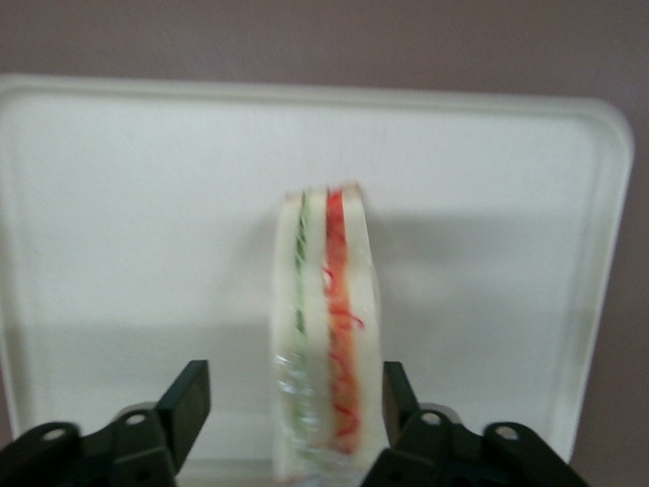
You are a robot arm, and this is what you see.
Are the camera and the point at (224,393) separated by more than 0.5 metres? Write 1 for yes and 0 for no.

0

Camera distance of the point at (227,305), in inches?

9.9 inches

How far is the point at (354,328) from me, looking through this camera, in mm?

154 millimetres

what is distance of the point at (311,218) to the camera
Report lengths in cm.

19.6 centimetres

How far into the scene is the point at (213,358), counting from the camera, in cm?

25.8 centimetres

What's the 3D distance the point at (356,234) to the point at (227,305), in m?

0.109 metres

